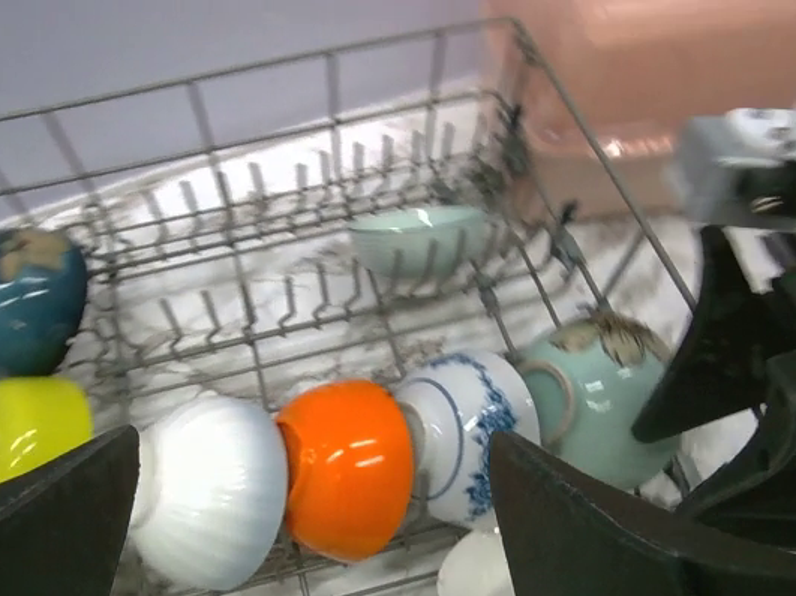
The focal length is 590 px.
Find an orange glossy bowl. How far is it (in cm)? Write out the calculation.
Pixel: (345, 430)
Opposite edges: (340, 382), (355, 560)
Apparent size = √((355 - 340)² + (560 - 382)²) = 179 px
True size ≈ 10.8 cm
Depth = focal length · true size / apparent size = 590 · 10.8 / 179 = 35.6 cm
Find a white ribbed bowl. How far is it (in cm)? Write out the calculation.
Pixel: (212, 482)
Opposite edges: (199, 588), (222, 397)
Apparent size = √((222 - 199)² + (588 - 397)²) = 192 px
True size ≈ 11.0 cm
Depth = focal length · true size / apparent size = 590 · 11.0 / 192 = 33.8 cm
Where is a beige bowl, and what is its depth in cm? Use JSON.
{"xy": [475, 590], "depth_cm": 34.7}
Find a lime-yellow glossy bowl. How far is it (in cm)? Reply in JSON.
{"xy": [20, 423], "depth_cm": 35.9}
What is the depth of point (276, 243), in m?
0.57
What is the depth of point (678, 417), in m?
0.31
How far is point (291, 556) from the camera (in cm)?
43.2
